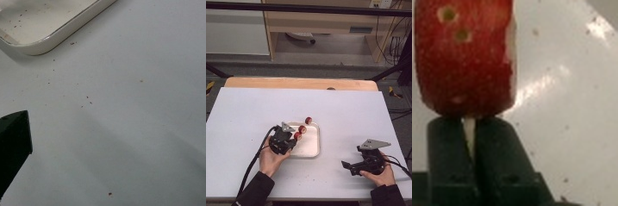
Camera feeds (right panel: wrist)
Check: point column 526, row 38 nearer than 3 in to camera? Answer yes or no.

No

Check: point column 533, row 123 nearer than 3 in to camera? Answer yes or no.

No

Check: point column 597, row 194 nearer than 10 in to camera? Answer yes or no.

Yes

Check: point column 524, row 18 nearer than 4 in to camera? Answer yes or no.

No

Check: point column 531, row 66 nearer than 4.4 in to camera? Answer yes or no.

No

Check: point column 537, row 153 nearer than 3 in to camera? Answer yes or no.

No

